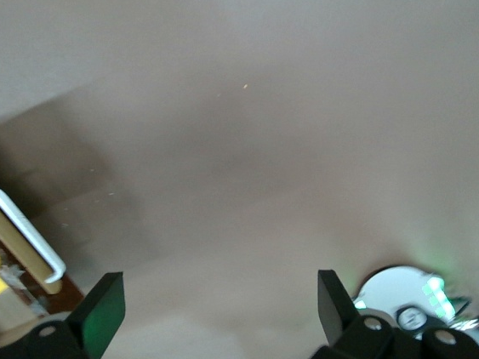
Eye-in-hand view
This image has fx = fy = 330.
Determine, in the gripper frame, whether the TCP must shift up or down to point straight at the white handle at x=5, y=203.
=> Down
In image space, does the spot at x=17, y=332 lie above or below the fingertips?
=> Below
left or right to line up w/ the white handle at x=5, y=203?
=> Left
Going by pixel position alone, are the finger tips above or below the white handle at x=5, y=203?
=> Below
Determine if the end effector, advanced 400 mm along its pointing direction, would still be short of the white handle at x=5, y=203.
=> No
